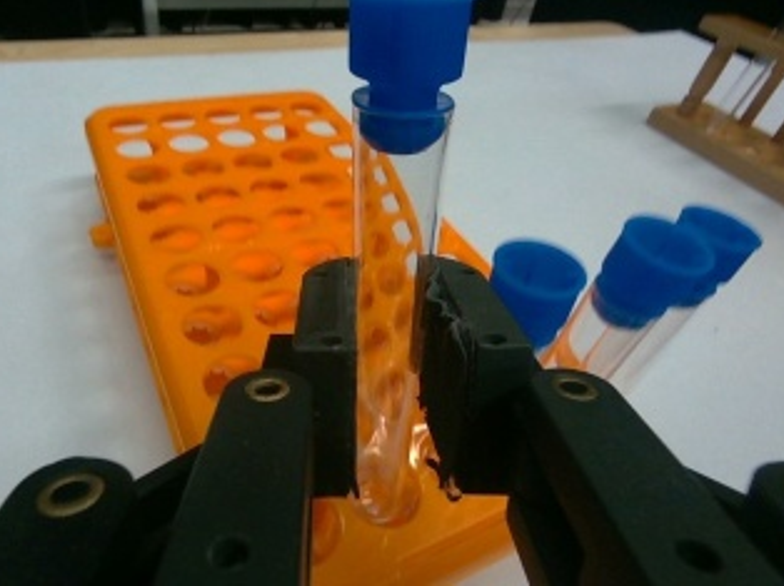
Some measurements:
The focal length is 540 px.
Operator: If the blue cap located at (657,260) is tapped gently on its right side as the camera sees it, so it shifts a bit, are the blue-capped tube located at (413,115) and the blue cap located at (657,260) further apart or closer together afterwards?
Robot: Closer together
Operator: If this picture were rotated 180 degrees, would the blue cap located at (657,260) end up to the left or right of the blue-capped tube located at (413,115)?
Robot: Left
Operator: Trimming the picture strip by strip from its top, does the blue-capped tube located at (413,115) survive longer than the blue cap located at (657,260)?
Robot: No
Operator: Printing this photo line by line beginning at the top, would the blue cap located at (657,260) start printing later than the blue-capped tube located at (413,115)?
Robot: Yes
